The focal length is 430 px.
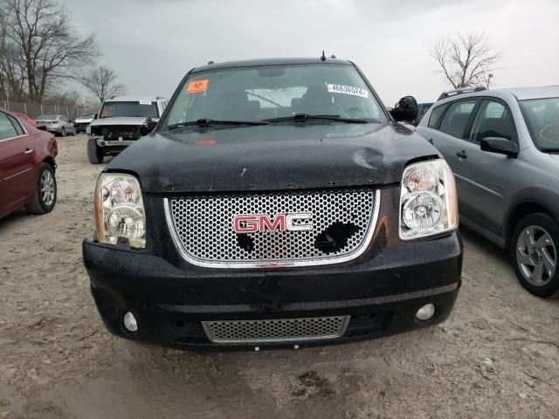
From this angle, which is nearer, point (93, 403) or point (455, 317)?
point (93, 403)

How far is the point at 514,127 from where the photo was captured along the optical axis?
12.2 feet

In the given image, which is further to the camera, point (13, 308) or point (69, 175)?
point (69, 175)

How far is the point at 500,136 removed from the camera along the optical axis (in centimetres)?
391

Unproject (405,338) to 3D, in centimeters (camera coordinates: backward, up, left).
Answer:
(-262, -78, -76)

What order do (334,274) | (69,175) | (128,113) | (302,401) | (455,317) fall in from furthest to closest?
1. (128,113)
2. (69,175)
3. (455,317)
4. (302,401)
5. (334,274)

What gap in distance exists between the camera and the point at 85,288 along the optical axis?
11.2 ft

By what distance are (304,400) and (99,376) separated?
111cm

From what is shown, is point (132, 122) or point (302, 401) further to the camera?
point (132, 122)

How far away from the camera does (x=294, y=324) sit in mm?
1830

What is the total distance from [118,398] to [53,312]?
3.95 feet

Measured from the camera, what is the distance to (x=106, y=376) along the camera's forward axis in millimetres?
2324

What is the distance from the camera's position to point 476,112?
4.44 m

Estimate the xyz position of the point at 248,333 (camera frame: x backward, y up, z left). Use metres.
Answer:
(-1.85, -0.53, 0.13)

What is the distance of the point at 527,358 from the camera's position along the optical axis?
2.41m

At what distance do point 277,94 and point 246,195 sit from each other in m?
1.45

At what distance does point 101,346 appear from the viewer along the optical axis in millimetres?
2604

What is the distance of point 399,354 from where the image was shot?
2.46 metres

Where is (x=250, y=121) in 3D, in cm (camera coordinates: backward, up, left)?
(-273, 55, 18)

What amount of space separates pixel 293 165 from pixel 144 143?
3.23ft

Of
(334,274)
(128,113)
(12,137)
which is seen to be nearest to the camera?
(334,274)

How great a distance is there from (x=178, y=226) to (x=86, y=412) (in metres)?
1.04

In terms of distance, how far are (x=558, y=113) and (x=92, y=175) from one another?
8624 mm
